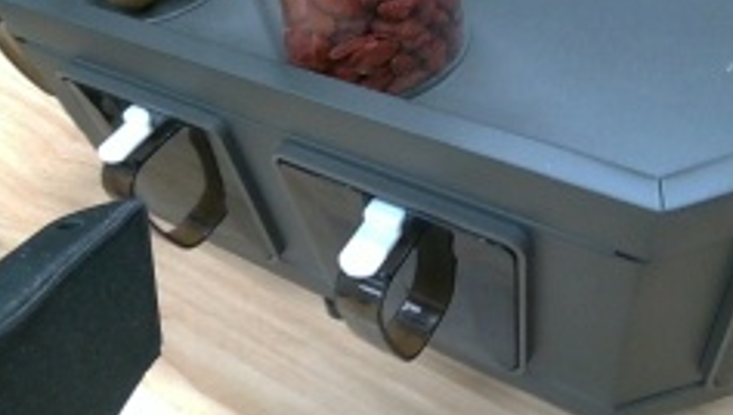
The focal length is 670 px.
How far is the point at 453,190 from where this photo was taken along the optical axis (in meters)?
0.177

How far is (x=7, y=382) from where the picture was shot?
0.215 ft

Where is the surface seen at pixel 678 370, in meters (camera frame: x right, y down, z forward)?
(0.100, 0.052, 0.211)

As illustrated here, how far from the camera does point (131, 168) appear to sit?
242 mm

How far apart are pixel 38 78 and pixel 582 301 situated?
301 millimetres

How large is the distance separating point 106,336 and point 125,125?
0.583 feet

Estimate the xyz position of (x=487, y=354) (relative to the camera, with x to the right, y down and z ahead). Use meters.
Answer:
(0.043, 0.052, 0.241)

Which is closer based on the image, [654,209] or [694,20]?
[654,209]

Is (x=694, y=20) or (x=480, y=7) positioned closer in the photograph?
(x=694, y=20)

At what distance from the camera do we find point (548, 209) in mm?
160

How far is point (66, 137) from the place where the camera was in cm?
41.8

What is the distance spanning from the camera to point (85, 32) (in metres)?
0.231

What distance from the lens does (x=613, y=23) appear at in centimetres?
20.6

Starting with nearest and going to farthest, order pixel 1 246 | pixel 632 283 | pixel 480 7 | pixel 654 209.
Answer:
pixel 654 209
pixel 632 283
pixel 480 7
pixel 1 246

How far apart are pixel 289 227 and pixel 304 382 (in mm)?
70

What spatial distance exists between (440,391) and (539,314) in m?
0.084

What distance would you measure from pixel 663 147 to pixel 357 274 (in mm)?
89

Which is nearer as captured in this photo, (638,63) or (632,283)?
(632,283)

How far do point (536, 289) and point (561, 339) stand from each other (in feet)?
0.084

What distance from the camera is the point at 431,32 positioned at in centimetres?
19.2

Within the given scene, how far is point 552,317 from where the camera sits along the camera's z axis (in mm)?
198

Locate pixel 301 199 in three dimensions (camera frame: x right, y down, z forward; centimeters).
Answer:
(-2.1, -0.3, 22.2)

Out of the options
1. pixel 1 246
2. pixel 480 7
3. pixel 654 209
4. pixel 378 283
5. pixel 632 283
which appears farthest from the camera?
pixel 1 246
